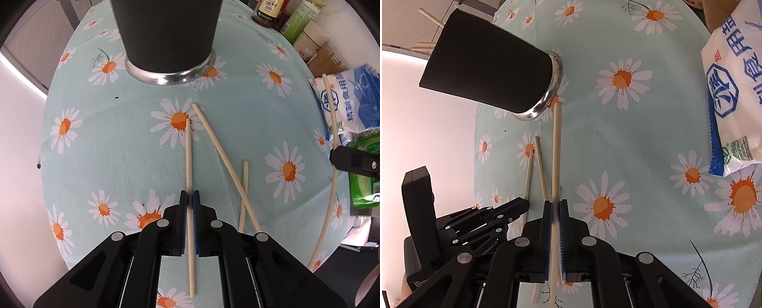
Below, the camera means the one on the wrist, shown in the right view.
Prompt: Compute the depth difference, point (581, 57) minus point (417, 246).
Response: I'd say 11.7 cm.

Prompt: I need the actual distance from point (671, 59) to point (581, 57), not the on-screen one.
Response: roughly 11.6 cm

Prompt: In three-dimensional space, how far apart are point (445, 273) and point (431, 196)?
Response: approx 9.4 cm

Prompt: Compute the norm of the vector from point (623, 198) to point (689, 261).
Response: I get 9.0 cm.

